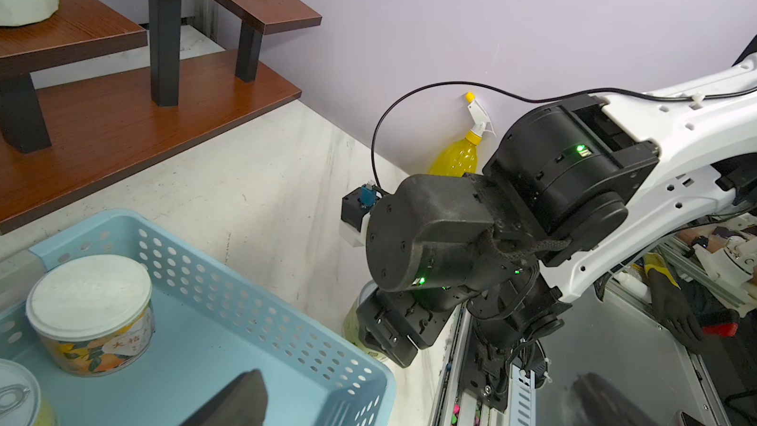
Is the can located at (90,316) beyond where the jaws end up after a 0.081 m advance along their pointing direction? Yep
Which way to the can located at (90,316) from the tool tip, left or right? Left
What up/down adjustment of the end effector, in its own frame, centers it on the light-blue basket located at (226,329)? Down by 16.6 cm
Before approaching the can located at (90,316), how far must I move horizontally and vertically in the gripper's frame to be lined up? Left by 24.2 cm, then down by 8.1 cm
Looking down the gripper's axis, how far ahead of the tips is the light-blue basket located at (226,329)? 18.3 cm
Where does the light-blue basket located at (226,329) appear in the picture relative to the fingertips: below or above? Above
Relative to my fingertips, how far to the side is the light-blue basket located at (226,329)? Left by 20.4 cm
